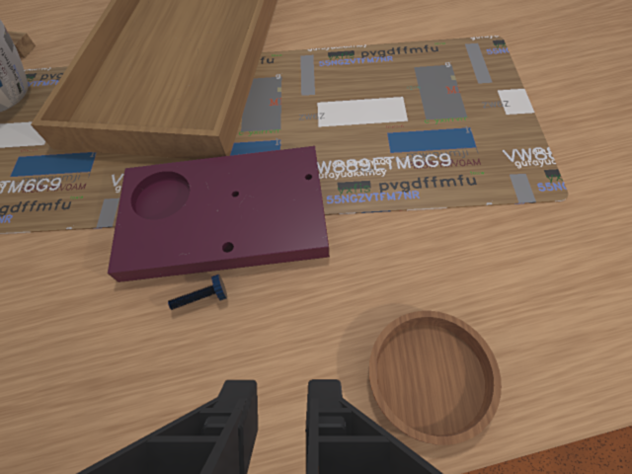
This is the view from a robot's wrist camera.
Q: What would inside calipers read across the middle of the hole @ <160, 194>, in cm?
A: ~4.9 centimetres.
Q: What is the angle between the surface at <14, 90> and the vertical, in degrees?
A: ~20°.
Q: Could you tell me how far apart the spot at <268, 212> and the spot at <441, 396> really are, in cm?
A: ~17.8 centimetres.
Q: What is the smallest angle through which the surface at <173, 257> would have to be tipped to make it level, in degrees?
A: ~0°.
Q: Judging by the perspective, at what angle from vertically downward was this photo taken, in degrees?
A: ~30°.
